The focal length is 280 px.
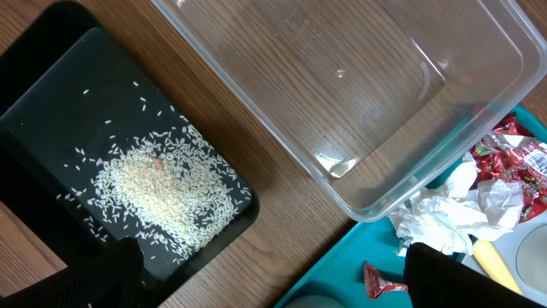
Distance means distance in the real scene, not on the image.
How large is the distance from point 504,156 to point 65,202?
0.458 metres

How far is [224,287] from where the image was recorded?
1.029ft

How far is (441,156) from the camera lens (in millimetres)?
206

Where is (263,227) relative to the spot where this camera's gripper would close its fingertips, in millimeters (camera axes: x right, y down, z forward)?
(-10, 46, 212)

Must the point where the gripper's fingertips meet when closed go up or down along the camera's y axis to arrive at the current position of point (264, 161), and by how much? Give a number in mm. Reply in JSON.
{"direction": "up", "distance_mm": 27}

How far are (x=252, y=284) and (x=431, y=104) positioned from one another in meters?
0.277

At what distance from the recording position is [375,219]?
20.1 centimetres

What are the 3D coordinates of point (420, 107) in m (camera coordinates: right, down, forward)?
(0.155, -0.050, 0.294)

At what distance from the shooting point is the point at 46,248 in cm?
31.1

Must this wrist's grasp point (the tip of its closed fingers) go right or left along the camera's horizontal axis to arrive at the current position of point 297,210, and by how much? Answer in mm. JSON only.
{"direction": "right", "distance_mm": 27}

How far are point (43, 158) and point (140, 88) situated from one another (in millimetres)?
132

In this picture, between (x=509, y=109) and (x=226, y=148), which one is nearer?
(x=509, y=109)

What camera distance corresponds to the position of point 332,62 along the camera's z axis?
290 mm

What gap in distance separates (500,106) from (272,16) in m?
0.216

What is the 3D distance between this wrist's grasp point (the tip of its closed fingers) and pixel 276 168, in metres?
0.207

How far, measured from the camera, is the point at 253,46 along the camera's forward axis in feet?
0.947

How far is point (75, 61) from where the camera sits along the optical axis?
0.287 metres

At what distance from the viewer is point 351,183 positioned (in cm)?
30.2

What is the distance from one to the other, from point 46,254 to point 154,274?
12.5cm

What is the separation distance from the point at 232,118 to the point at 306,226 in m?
0.142

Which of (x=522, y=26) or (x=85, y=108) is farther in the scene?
(x=85, y=108)

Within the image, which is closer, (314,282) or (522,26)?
(522,26)

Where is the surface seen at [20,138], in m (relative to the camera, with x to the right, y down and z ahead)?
(-0.272, -0.018, 0.295)

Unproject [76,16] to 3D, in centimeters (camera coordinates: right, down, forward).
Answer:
(-18.9, -13.2, 26.3)

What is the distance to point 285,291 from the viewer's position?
12.36 inches
